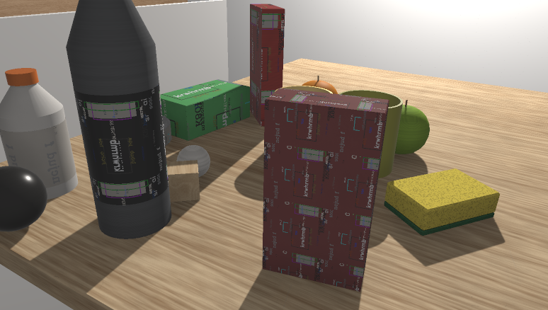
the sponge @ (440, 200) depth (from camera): 44.2 centimeters
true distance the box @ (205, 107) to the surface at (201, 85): 9.2 centimeters
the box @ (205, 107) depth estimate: 67.0 centimeters
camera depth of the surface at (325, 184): 32.8 centimeters
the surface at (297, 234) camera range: 35.5 centimeters
